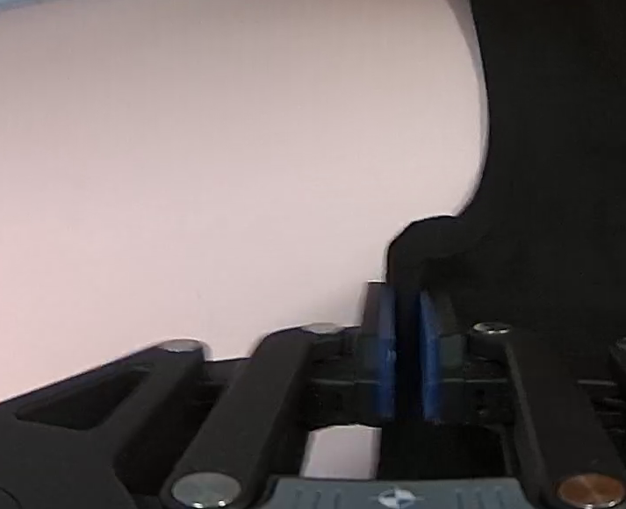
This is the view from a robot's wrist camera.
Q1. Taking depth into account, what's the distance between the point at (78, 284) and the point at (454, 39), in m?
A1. about 0.19 m

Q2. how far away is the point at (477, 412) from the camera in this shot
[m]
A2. about 0.10 m

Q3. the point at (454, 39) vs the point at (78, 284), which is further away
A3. the point at (454, 39)

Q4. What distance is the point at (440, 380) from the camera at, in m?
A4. about 0.11 m

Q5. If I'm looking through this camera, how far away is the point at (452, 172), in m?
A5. about 0.24 m

